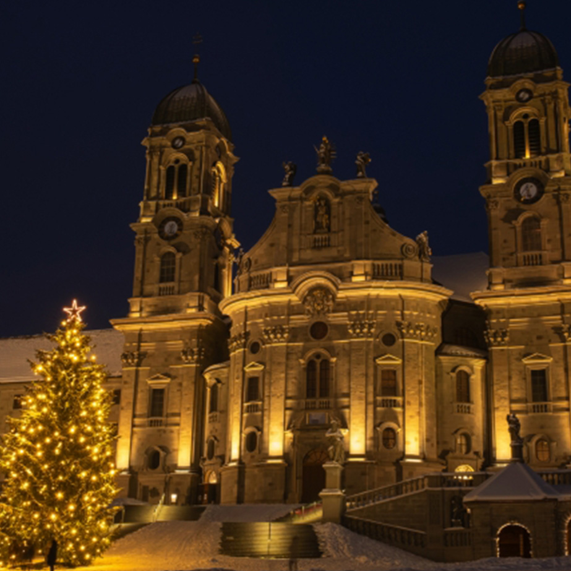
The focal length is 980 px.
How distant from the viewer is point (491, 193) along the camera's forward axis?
5637cm

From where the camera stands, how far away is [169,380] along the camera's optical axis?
60.2 metres

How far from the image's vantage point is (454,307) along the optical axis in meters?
58.2

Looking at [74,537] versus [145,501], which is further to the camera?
[145,501]

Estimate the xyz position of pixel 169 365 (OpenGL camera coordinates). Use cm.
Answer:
(-720, -494, -6059)

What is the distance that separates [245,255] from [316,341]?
7.51 m

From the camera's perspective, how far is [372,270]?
54865 mm

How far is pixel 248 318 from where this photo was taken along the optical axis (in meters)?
56.7

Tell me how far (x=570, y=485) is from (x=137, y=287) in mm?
32531

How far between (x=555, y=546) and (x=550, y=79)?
3081cm

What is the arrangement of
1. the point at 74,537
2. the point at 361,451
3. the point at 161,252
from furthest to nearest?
1. the point at 161,252
2. the point at 361,451
3. the point at 74,537

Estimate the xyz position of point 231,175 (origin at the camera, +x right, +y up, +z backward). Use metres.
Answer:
(-3.80, 7.78, -69.11)

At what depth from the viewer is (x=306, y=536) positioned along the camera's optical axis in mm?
39540

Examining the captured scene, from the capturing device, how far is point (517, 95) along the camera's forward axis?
5811 centimetres

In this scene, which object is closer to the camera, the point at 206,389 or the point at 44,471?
the point at 44,471

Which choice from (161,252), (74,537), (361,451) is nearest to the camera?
(74,537)

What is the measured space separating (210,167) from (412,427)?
76.5 feet

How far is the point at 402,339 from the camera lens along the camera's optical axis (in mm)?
53408

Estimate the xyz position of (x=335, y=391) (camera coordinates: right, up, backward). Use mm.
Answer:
(2735, -5807, -53343)

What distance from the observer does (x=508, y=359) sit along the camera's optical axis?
53259 millimetres

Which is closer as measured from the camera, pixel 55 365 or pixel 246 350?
pixel 55 365

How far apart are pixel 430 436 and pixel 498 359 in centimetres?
565

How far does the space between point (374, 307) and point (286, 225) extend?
294 inches
